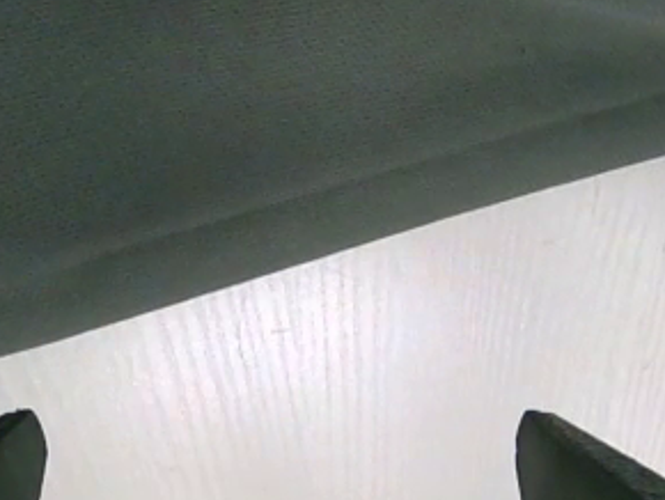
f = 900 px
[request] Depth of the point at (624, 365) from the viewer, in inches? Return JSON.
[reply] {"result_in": 12.2}
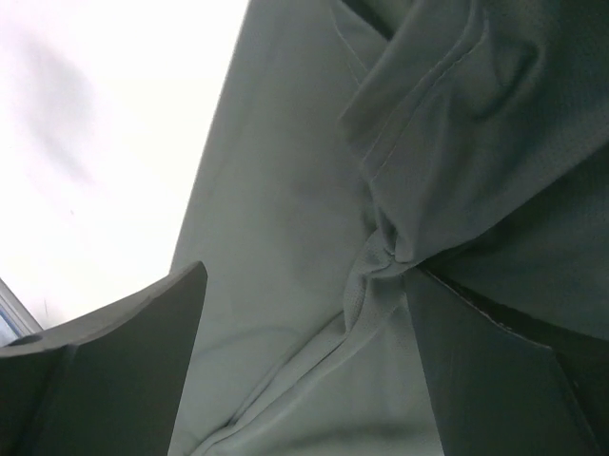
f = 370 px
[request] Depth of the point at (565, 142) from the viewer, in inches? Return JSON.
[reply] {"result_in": 4.1}
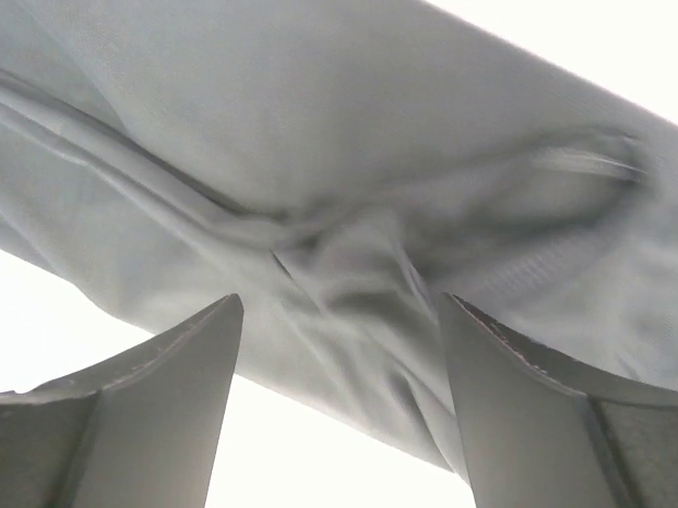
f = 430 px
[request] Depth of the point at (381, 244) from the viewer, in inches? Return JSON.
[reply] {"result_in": 7.5}
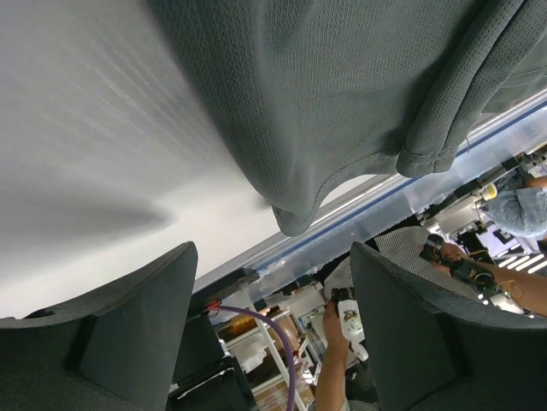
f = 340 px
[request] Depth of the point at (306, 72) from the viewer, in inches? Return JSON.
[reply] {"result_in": 3.8}
